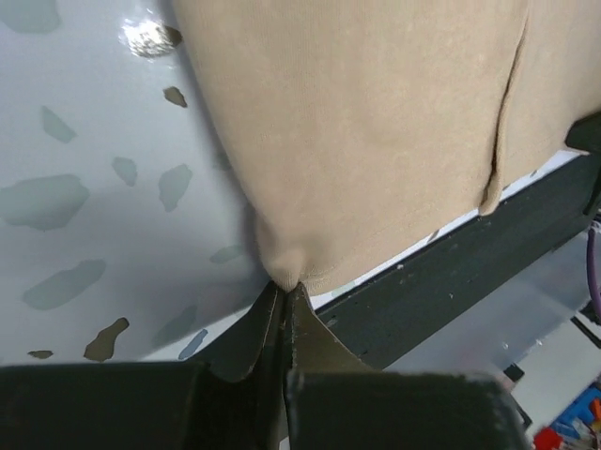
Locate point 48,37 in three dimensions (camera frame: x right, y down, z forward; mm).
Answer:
(-48, -36, 67)

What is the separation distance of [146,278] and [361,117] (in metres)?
0.083

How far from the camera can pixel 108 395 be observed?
32 millimetres

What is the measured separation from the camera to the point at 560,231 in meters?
0.327

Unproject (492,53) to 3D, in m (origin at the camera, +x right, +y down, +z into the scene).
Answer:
(0.068, -0.064, 0.133)

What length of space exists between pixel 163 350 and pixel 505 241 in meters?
0.241

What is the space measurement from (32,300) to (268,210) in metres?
0.068

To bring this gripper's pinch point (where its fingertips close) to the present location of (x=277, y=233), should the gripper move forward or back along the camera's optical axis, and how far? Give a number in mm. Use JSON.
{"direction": "back", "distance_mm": 26}

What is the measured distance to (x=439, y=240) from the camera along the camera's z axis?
211mm

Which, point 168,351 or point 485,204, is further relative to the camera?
point 485,204

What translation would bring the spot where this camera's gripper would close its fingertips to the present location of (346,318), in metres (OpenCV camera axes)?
(0.029, 0.024, 0.047)

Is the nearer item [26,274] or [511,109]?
[26,274]

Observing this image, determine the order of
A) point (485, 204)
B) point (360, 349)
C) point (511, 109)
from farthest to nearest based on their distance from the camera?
1. point (360, 349)
2. point (485, 204)
3. point (511, 109)

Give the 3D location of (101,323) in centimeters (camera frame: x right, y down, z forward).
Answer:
(-6.3, 3.0, 11.2)

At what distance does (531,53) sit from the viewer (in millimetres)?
149

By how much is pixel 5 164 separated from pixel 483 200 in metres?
0.193

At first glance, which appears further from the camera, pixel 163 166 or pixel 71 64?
pixel 163 166

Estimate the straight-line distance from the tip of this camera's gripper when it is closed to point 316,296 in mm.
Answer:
28

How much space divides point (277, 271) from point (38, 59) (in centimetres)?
8.8

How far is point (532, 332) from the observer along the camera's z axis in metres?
0.567

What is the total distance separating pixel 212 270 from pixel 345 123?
0.215ft

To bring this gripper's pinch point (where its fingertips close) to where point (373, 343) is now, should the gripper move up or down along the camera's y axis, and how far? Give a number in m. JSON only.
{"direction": "down", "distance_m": 0.048}

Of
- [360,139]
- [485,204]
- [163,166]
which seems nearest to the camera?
[163,166]

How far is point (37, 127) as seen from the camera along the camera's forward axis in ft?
0.244

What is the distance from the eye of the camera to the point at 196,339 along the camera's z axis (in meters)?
0.142

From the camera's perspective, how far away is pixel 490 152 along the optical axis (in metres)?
0.169

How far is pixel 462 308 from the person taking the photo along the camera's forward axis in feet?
0.954
